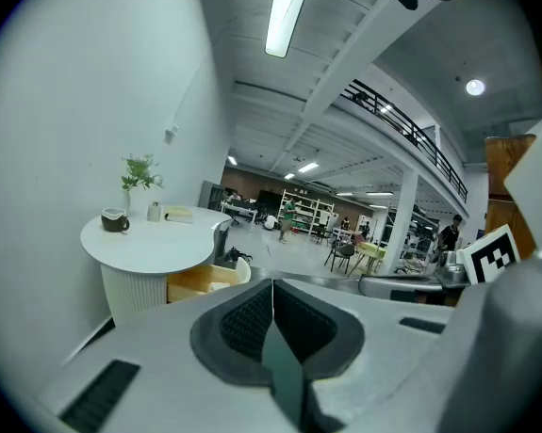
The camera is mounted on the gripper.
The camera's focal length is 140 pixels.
Taking depth into account, what's the distance between the point at 227,129 and the point at 229,168? A rough figure will do. Don't use digits.
two hundred ninety-nine centimetres
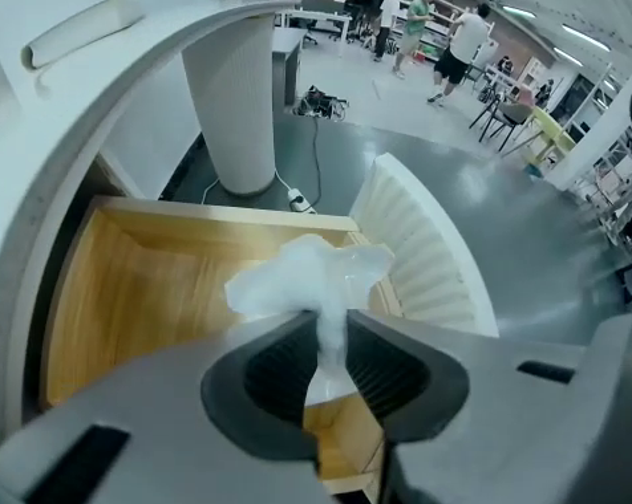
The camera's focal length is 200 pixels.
Taking depth into account, what's the distance between the point at 279,301 and the point at 320,97? A rough figure will do. Don't use digits.
two hundred twenty-one centimetres
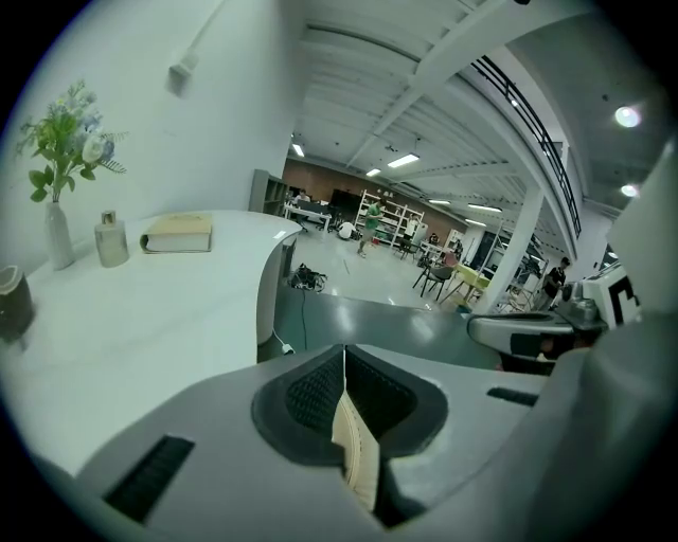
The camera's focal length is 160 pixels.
Taking depth into account, what's the distance between the point at 244,354 and the point at 361,318? A rough figure will do. Don't use digits.
one hundred forty centimetres
